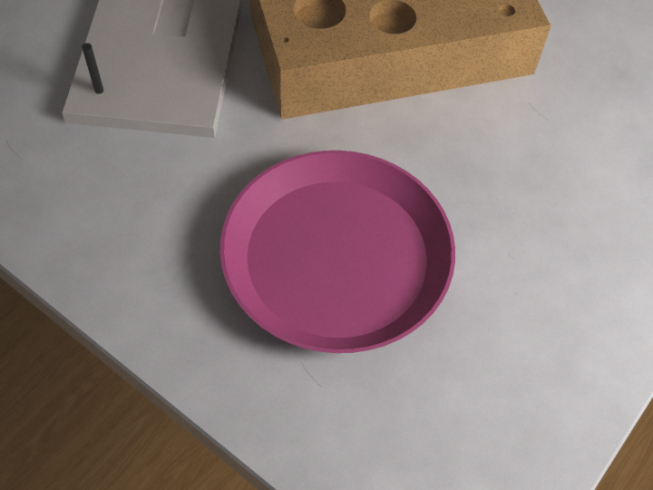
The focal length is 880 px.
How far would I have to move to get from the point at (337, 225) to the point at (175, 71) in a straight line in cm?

19.0

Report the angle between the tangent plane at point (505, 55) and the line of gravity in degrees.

0

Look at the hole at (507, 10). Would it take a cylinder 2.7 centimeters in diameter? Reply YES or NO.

NO

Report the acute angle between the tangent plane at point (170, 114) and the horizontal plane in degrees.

0

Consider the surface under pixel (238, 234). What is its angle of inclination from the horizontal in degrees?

43

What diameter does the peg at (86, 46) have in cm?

0.7

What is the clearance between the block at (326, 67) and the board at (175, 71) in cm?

0.8

